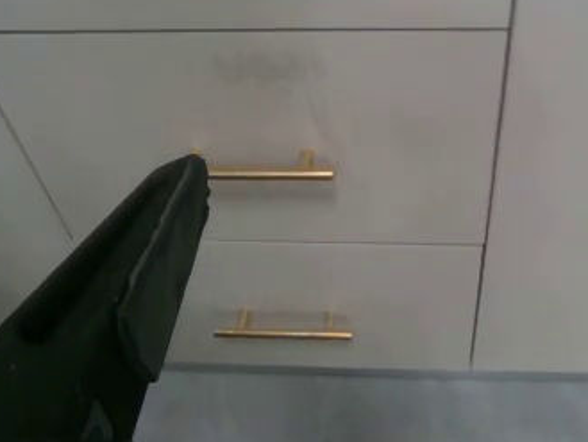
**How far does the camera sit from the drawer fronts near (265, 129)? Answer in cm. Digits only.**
49.6

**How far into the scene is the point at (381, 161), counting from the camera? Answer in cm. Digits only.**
50.7

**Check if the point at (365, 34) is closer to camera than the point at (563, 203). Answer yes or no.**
Yes.

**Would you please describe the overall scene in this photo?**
The photo shows the front of pale cabinetry with drawers, above a grey floor. A dark, tapered shape, probably part of the gripper, reaches in from the lower left and covers part of the view.

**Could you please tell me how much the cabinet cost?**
Sorry, the photo can't show its price.

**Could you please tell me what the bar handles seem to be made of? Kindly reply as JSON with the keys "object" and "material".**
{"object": "bar handles", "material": "metal"}

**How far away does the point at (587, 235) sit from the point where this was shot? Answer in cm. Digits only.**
54.3

